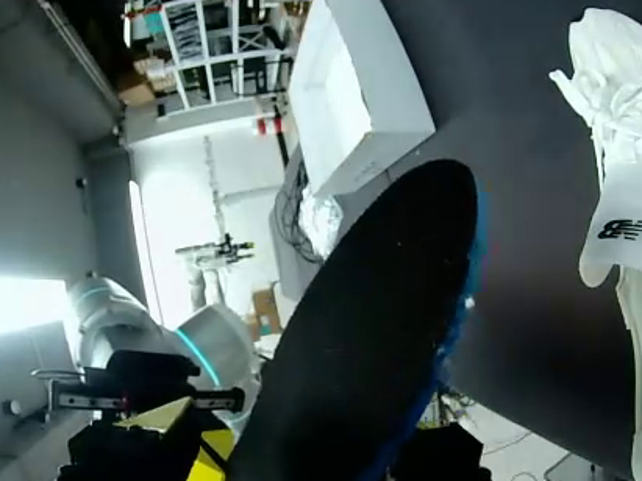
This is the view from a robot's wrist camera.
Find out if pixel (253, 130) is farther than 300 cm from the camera Yep.
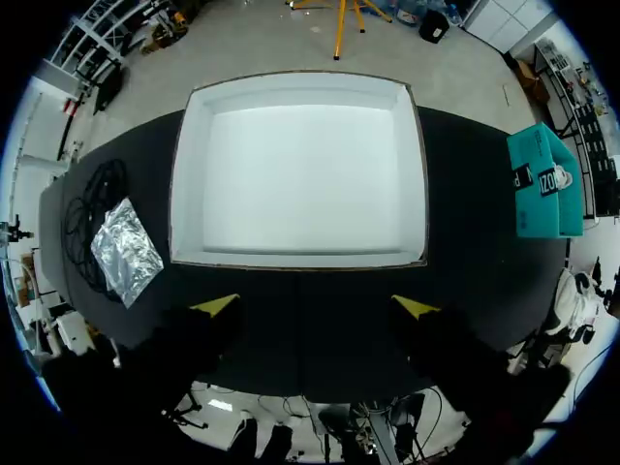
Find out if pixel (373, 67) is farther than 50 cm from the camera Yep.
